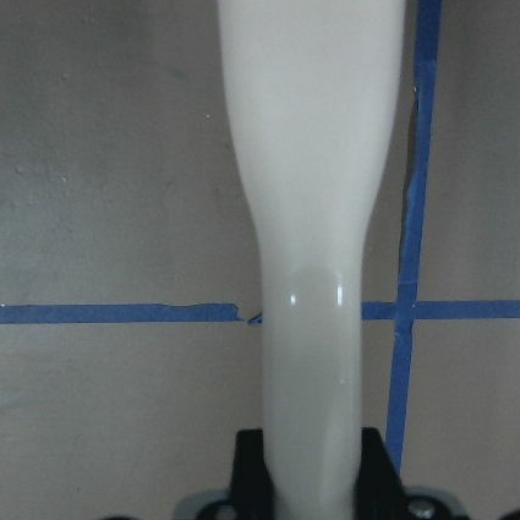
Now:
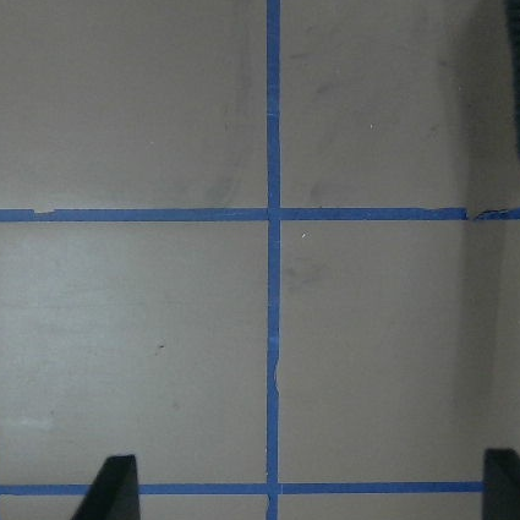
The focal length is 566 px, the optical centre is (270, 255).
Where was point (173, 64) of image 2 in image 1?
out of view
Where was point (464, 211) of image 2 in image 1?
[234, 309]
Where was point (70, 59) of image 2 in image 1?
out of view
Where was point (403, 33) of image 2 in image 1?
[94, 20]
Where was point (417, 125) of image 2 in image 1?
[141, 178]
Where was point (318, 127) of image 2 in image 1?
out of view
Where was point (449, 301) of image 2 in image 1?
[222, 432]
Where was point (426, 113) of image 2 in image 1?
[153, 158]
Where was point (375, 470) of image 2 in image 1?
out of view
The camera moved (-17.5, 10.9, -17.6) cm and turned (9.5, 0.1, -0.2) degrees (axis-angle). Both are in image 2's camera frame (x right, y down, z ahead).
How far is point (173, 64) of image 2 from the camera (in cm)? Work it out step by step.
Match in image 1: out of view, so can't triangulate
Depth by eye: about 43.0 cm
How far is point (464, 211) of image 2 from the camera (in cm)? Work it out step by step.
Match in image 1: (234, 309)
Lens distortion: small
Corrected for the turn = (234, 309) rotated by (-9.5, -0.1, 0.2) degrees = (232, 406)
Shift in x = 232 - 464 = -232 px
Pixels from centre = 232 - 270 = -38 px
Depth = (focal length * move right - pixels from centre * move ahead) / shift = (566 * (-17.5) - (-38) * (-17.6)) / (-232) = (-9905 - 668.8) / (-232) = -10573.8 / (-232) = 45.6 cm
